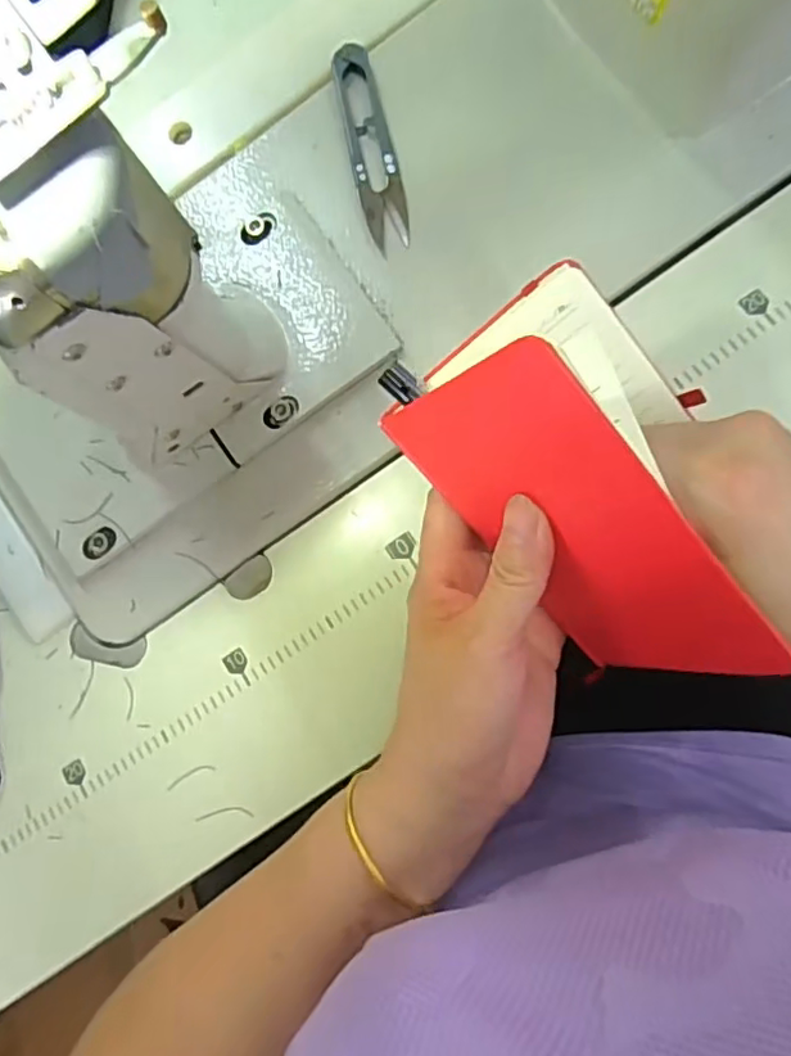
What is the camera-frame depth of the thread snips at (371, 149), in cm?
35.7
